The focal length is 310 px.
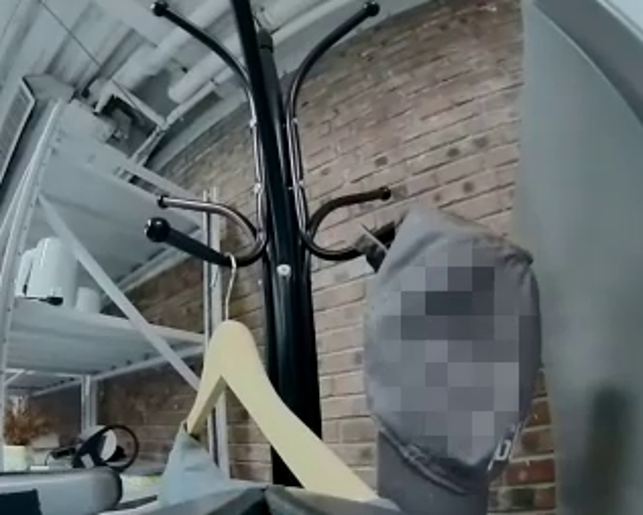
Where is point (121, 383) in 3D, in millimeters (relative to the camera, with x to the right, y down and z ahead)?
(-976, 580, 1205)

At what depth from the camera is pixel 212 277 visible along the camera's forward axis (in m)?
0.975

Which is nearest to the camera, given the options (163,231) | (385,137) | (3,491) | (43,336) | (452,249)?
(3,491)

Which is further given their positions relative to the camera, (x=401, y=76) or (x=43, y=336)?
(x=401, y=76)

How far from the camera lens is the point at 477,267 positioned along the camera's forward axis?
181mm

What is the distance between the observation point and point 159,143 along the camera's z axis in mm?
1611

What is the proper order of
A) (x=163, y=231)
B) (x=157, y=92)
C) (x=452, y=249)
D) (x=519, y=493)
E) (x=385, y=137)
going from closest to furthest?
(x=452, y=249) < (x=163, y=231) < (x=519, y=493) < (x=385, y=137) < (x=157, y=92)

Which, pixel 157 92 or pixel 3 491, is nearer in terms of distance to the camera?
pixel 3 491

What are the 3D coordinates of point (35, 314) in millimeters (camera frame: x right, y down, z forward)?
(-612, 87, 487)

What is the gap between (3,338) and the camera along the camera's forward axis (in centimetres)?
37.2

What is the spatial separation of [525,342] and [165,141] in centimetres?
188.6

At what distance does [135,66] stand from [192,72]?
263 millimetres

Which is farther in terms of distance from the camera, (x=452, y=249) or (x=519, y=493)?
(x=519, y=493)

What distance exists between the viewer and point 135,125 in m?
1.519

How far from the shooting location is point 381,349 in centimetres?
17.8

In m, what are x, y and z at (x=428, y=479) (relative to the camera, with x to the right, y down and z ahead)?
(0.069, 0.125, 0.150)

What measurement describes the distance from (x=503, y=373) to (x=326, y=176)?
0.911 meters

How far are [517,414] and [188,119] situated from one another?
1.830 metres

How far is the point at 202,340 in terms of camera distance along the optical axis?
0.861 meters

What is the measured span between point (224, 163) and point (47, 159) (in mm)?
791

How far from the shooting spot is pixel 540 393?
1.733 feet

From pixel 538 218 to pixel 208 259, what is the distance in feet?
1.429

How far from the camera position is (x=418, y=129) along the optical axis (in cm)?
91.4
